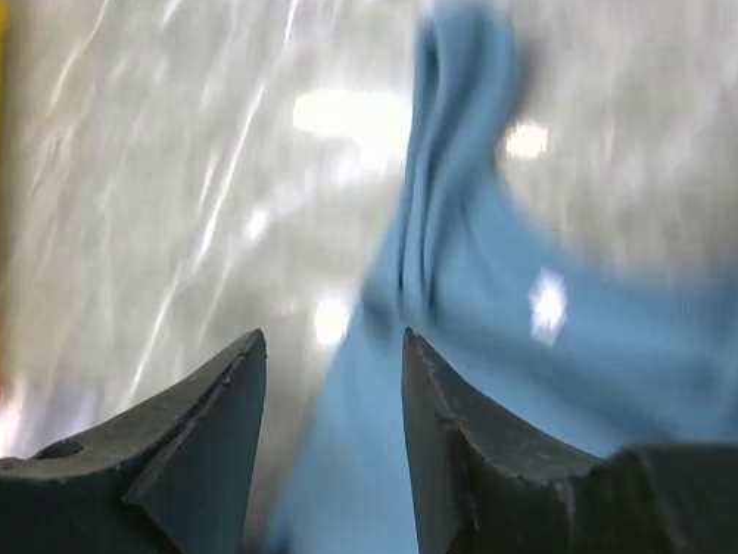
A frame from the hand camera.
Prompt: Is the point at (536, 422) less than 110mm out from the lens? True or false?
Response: false

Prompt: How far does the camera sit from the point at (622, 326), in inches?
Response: 10.0

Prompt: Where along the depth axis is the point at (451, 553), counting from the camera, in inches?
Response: 2.9

